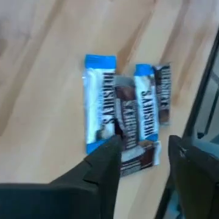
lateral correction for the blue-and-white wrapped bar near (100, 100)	left
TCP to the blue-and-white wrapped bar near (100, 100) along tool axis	8.7 centimeters
